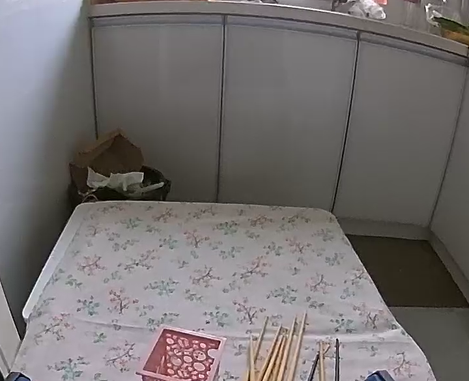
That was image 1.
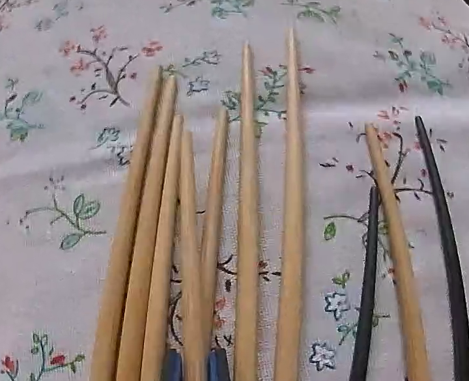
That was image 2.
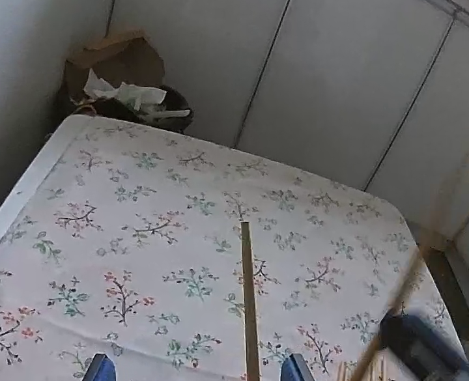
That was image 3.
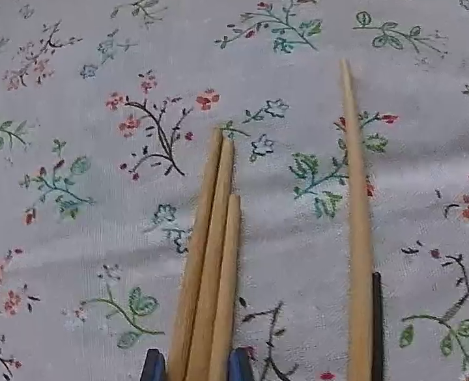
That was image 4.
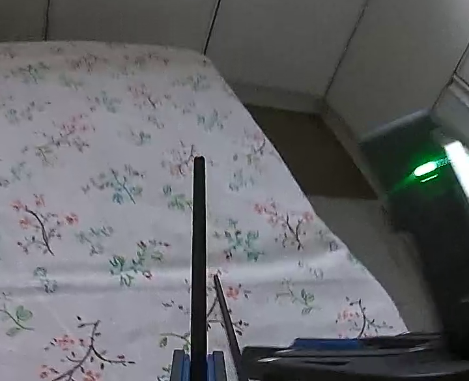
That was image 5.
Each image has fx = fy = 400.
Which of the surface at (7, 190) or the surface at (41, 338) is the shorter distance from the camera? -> surface at (41, 338)
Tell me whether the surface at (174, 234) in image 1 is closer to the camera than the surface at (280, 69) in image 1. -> yes
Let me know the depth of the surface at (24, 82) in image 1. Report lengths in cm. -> 74
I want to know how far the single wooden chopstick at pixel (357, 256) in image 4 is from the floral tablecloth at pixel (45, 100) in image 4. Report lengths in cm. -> 17
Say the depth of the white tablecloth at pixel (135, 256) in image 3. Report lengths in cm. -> 40
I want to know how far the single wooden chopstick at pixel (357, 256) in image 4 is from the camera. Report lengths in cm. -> 12
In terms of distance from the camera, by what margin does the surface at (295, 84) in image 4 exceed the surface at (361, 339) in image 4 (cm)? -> 5
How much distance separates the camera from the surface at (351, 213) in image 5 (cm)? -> 95
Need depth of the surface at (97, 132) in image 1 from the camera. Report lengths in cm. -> 125
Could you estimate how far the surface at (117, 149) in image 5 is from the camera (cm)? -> 36
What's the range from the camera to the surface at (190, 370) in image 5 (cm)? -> 10
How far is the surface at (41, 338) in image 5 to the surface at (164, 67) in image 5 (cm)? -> 39
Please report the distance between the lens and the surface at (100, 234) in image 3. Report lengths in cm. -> 40
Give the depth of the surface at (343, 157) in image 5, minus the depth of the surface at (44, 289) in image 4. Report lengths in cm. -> 99
